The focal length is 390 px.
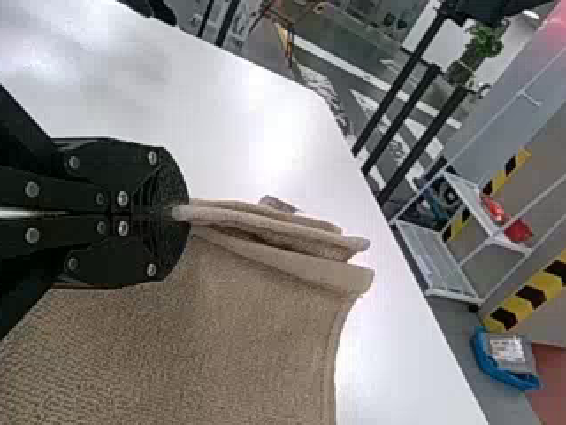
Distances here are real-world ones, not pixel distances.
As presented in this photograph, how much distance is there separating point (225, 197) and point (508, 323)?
2036 mm

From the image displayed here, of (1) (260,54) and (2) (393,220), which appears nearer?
(2) (393,220)

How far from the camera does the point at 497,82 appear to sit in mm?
2332

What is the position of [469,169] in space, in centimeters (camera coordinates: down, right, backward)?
(-27.7, 119.1, -234.4)

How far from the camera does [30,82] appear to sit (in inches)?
16.21

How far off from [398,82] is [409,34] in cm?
924.8

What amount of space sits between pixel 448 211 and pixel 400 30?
893.5cm

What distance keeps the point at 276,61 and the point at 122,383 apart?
13.545 feet

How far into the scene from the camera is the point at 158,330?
0.247m

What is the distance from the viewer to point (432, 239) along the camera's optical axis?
2.288 meters

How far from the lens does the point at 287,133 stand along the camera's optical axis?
61.1cm

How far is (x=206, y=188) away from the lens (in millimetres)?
408

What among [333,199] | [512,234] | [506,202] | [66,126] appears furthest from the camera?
[506,202]

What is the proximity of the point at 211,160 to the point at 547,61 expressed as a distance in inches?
94.06

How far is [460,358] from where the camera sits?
1702mm

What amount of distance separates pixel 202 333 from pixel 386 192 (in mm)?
2151

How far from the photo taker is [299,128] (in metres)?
0.652

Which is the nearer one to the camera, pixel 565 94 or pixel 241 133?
pixel 241 133

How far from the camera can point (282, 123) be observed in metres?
0.634

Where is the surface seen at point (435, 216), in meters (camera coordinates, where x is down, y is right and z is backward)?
(0.030, 1.046, -2.537)

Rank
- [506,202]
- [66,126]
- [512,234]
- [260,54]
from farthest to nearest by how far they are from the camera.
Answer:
[260,54] > [506,202] > [512,234] > [66,126]

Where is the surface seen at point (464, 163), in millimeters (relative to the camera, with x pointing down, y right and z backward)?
(-316, 1178, -2390)
